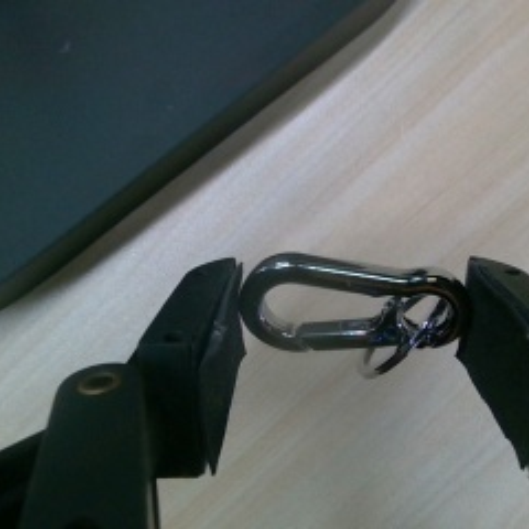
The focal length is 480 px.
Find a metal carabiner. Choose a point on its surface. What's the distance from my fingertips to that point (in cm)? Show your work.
Where the fingertips would meet: pixel (347, 296), depth ≈ 11.4 cm
Metal carabiner: pixel (386, 329), depth ≈ 9.6 cm
Ahead = object depth − fingertip depth = 9.6 − 11.4 = -1.8 cm
Right of the fingertips ≈ 0.6 cm
Down from the fingertips ≈ 0.5 cm
Straight-line distance = √(ahead² + right² + down²) = √((-1.8)² + 0.6² + 0.5²) = 2.0 cm
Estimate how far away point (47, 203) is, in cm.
16.2
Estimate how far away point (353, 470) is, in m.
0.171
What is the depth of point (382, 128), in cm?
17.4
